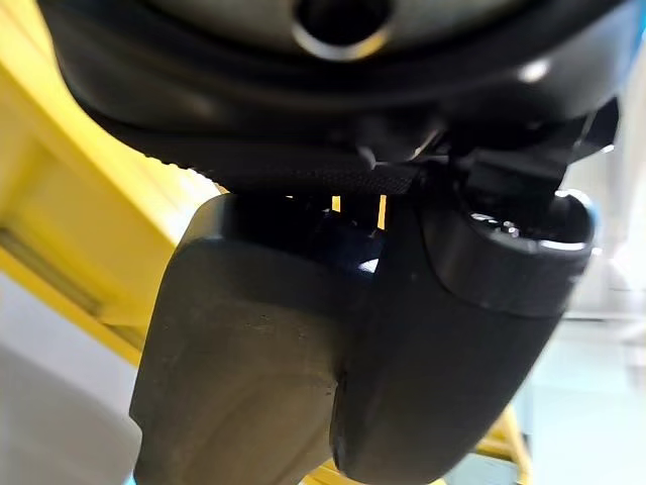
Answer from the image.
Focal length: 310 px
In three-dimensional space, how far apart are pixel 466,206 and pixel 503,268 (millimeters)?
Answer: 16mm
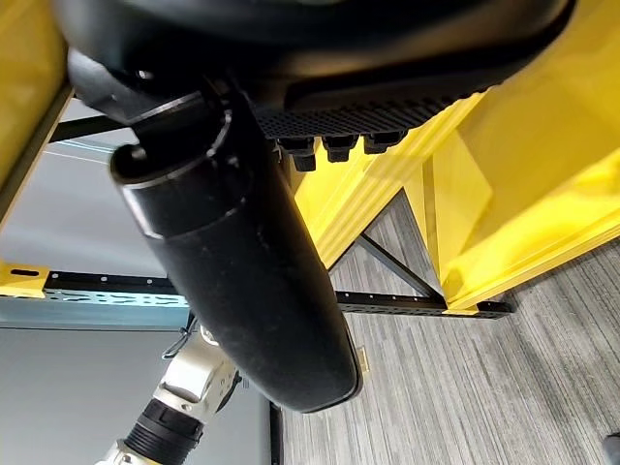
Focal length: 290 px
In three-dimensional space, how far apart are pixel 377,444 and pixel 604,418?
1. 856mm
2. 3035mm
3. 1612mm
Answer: 1.
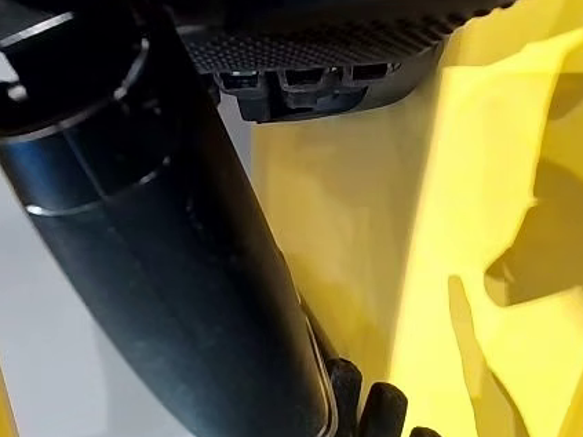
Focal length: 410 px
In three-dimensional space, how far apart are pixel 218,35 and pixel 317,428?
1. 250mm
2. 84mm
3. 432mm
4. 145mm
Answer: 2.
